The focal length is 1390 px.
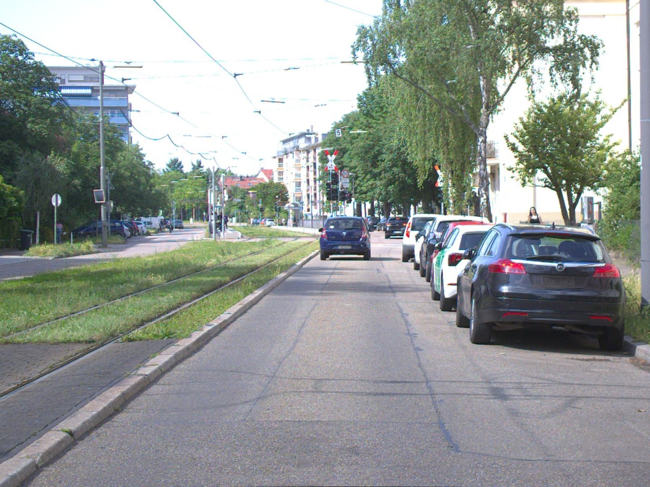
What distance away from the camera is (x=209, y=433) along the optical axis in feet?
32.2

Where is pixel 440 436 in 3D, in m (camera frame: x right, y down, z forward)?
(0.81, 1.35, 9.80)

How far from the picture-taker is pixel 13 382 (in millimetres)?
12621

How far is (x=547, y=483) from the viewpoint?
8106mm

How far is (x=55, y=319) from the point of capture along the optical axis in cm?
1865

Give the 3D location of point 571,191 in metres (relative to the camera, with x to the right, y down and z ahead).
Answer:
(12.15, -2.52, 68.42)

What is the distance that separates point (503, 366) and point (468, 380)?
4.58ft

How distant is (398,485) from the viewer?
8117mm

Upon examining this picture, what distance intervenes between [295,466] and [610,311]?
8028 millimetres

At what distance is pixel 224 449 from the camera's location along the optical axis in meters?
9.10

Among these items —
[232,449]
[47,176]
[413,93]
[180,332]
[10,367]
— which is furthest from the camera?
[47,176]

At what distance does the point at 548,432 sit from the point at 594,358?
554cm

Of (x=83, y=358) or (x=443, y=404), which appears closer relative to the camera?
(x=443, y=404)

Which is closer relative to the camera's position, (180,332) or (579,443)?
(579,443)

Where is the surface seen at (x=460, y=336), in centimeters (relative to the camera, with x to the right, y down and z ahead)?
(170, 116, 1740)

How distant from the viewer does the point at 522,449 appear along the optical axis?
9.32m

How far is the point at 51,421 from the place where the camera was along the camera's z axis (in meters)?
10.0

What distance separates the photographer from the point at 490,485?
318 inches

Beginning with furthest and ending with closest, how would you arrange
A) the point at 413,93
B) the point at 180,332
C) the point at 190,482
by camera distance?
the point at 413,93, the point at 180,332, the point at 190,482

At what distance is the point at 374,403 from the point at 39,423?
2812 mm

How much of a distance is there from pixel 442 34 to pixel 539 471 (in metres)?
36.1

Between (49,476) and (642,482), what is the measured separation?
3.51 metres

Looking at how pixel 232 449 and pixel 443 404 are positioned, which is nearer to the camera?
pixel 232 449
